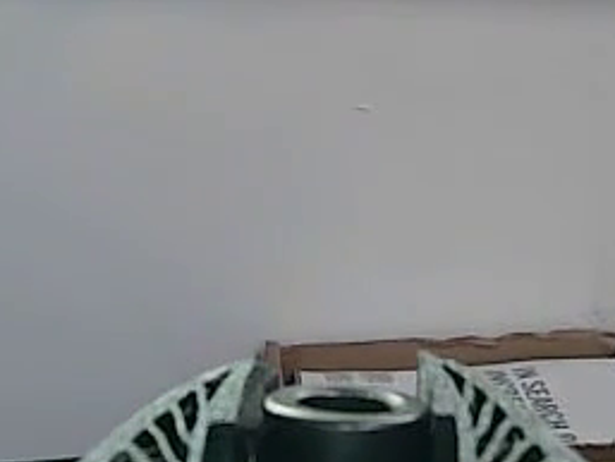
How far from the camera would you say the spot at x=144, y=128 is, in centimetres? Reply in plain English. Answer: Close to 45.0 centimetres.
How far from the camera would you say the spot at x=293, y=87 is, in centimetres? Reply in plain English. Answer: Close to 44.8 centimetres.
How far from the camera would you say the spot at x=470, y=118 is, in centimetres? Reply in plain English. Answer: Close to 45.9 centimetres.
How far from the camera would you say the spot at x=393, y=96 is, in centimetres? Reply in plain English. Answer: Close to 45.3 centimetres.
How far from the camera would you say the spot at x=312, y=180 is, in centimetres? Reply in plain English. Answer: Close to 46.4 centimetres.
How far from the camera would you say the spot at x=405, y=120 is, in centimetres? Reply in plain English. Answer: Close to 45.8 centimetres.
